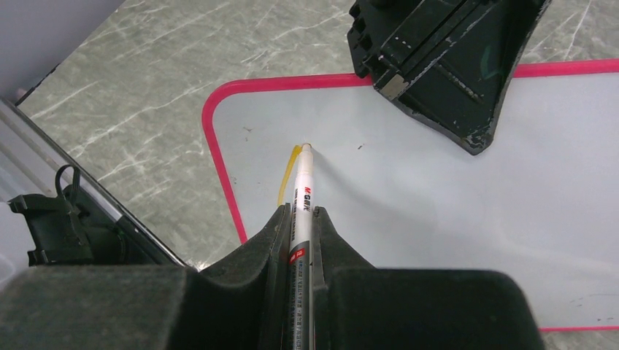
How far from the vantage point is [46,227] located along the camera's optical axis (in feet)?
0.895

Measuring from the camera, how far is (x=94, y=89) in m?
0.449

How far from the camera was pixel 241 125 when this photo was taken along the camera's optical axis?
169 millimetres

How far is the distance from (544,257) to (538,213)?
54 millimetres

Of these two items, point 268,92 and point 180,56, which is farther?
point 180,56

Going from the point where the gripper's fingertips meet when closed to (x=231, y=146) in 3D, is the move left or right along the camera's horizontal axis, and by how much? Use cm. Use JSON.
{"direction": "left", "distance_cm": 4.1}

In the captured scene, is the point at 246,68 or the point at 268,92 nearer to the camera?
the point at 268,92

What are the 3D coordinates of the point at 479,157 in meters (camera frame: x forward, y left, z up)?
(0.178, -0.093, 0.009)

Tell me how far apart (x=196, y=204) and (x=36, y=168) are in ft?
0.756

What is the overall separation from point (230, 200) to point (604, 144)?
21.8 centimetres

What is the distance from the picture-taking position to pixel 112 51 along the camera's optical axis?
18.15 inches

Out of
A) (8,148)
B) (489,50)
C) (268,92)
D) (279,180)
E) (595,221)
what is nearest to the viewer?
(489,50)

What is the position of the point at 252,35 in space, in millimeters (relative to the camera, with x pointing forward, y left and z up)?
(456, 90, 200)

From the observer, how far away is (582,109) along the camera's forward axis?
159 mm

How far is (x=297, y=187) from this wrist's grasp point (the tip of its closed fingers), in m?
0.013

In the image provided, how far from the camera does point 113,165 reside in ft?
1.390

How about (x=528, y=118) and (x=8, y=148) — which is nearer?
(x=528, y=118)

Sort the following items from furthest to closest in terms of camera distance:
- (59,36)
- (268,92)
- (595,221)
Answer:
(59,36) > (595,221) > (268,92)

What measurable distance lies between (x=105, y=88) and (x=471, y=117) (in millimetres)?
489

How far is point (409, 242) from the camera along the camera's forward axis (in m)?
0.225

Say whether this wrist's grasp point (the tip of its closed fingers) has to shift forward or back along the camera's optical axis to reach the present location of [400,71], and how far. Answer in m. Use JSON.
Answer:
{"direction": "back", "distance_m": 0.031}

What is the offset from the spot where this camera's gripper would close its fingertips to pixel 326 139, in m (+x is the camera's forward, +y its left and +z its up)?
(0.022, -0.012, 0.037)

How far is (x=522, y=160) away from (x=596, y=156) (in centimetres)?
4.1

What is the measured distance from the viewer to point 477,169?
18.4cm

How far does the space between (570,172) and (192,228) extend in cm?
38.2

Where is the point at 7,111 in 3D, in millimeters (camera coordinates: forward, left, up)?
(445, 437, 88)

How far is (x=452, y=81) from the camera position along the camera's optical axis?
135 mm
